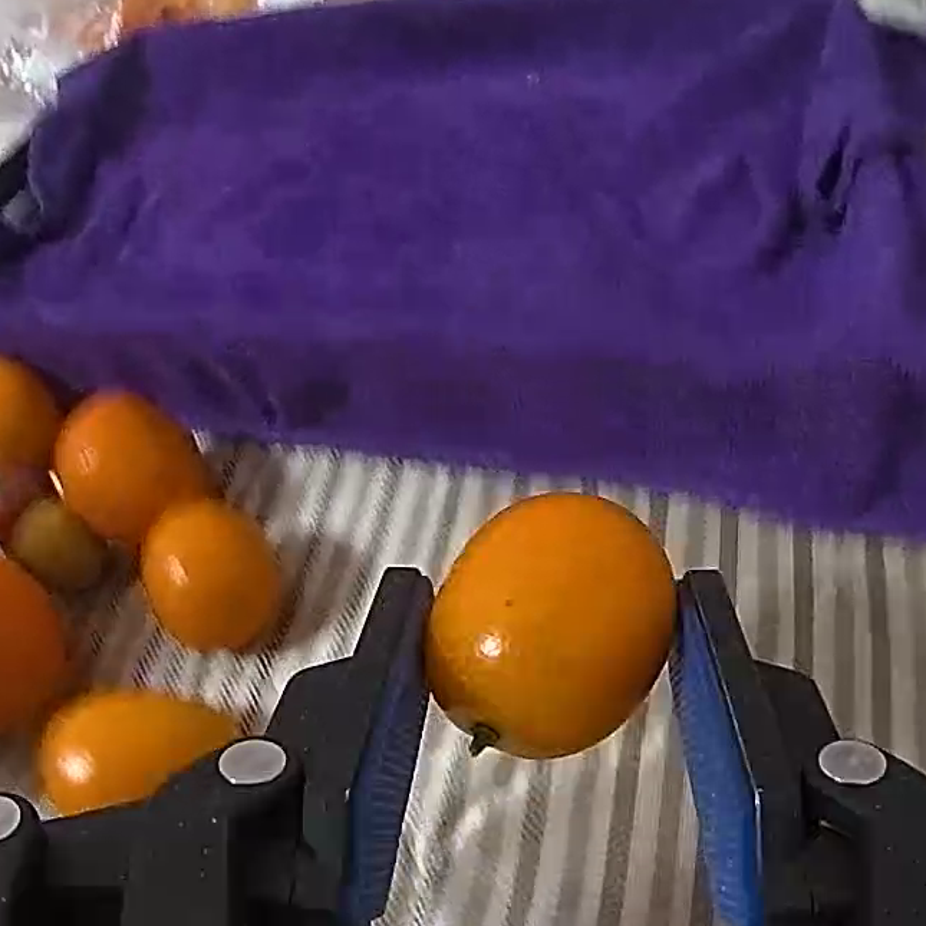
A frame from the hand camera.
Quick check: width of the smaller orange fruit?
About 1.2 inches.
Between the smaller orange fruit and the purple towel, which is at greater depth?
That's the purple towel.
